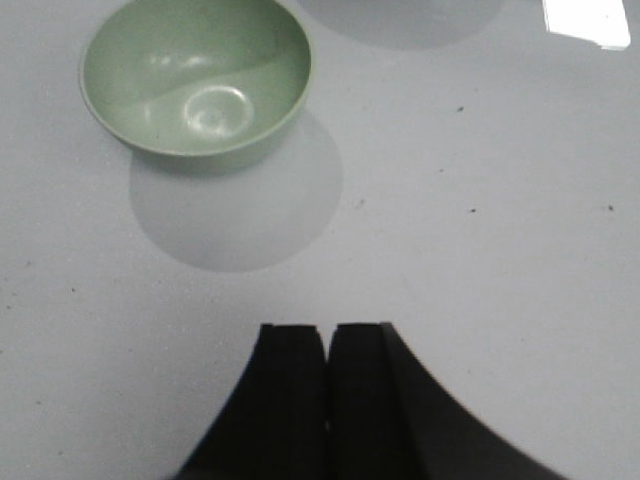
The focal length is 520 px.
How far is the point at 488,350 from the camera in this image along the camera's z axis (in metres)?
0.30

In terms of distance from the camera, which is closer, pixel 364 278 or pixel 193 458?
pixel 193 458

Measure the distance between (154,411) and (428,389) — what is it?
0.740ft

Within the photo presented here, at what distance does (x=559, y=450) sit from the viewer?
0.912 ft

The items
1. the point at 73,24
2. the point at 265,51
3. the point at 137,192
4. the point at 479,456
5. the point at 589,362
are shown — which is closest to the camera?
the point at 479,456

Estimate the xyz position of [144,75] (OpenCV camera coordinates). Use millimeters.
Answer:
(-123, -115, 365)

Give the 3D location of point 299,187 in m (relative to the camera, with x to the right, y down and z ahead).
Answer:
(-0.013, -0.034, 0.336)

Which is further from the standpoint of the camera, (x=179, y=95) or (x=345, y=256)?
(x=179, y=95)

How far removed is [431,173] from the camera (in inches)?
13.55

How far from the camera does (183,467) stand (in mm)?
73

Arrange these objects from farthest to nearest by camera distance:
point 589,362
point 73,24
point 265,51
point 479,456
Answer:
point 73,24
point 265,51
point 589,362
point 479,456

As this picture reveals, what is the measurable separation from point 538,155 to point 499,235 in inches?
2.73

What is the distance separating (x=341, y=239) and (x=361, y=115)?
0.10 metres

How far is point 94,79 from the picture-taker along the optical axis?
1.022 ft

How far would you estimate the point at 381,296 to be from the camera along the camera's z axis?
308 millimetres

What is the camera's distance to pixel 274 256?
0.32 m

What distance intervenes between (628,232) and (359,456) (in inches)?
12.56

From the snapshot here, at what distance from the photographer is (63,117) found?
13.82 inches

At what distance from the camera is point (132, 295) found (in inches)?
11.89

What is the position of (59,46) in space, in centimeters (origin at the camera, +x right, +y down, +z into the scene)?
(-18.9, -14.0, 37.7)

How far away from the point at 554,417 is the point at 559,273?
8.4 centimetres

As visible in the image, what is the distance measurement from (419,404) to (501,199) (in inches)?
10.95

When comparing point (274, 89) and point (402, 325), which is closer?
point (402, 325)
